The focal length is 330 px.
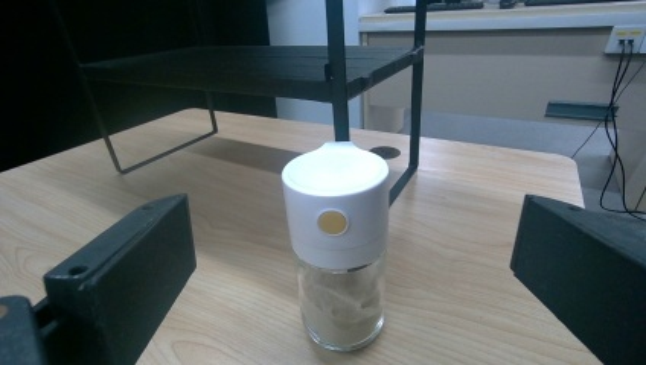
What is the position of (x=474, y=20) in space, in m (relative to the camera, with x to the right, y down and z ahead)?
(0.648, -0.692, 1.403)

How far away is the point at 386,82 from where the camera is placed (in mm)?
1751

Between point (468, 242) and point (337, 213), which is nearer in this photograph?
point (337, 213)

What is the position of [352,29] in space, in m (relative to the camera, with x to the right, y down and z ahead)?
(0.154, -0.780, 1.684)

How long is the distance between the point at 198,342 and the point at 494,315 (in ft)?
0.803

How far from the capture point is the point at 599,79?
130.8 cm

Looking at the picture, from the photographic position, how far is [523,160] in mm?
519

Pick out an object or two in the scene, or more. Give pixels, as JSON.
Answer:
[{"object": "white-capped glass shaker", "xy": [337, 251]}]

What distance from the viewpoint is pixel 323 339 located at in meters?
0.252

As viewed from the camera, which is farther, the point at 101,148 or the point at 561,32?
the point at 561,32

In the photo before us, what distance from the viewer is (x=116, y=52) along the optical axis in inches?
44.59

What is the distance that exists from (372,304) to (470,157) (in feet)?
1.278

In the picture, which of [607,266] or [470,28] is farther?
[470,28]

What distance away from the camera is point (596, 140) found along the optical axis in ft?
4.733

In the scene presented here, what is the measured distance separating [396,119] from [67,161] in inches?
68.84

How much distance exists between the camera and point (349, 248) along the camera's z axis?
20.2 centimetres

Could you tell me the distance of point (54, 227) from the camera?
436 millimetres

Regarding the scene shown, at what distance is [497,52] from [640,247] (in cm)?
164.5
